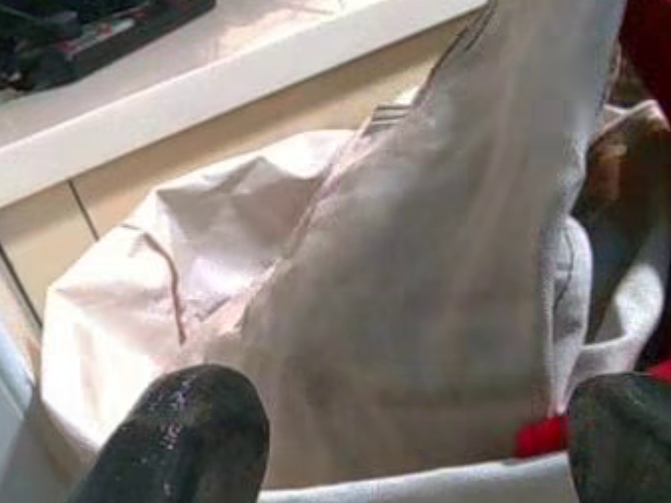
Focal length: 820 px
Who's farther from the camera here, point [252, 230] or point [160, 386]?

Point [252, 230]

distance from camera to point [36, 370]? Report lengths in millimeters.

369 mm

For this image, is the camera closer to point [332, 456] or not, when compared with point [524, 376]? (yes/no)

No

In three-dimensional space, how far apart are point [252, 230] and point [160, 386]? Report lengths in millimeters.

478 mm

Depth of point [460, 326] from the viewer? Report lengths in millimeters.

255 mm

i need the depth for point [448, 240]
Report lengths in millimeters.

266 mm

Now find how far point [460, 326] is from point [36, 370]. Report lengths in millimeters.

213 mm

Using depth, how far is point [448, 240] from point [332, 456]? Report lengths in millimeters.

94 mm

